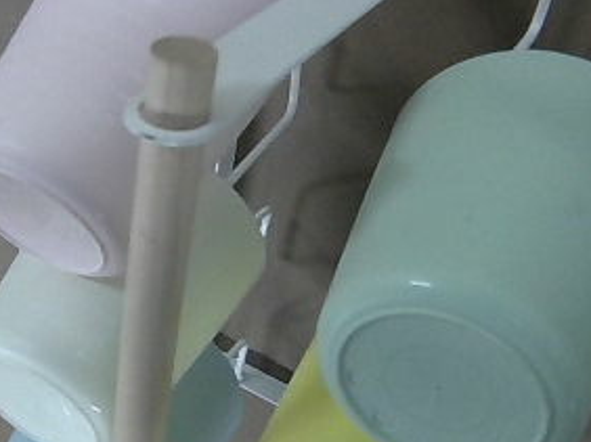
[request] How much is the distance from the green cup at (501, 283) to the wooden rod at (143, 382)?
Options: 4.9 cm | 8.7 cm | 2.8 cm | 1.5 cm
[reply] 8.7 cm
[request] Tell me how far it is between the spot at (527, 177) and the spot at (26, 158).
Options: 11.4 cm | 19.6 cm
[reply] 11.4 cm
[request] Depth of the green cup at (501, 283) from the viewer?
Options: 19.4 cm | 13.7 cm | 9.7 cm | 6.8 cm
[reply] 19.4 cm
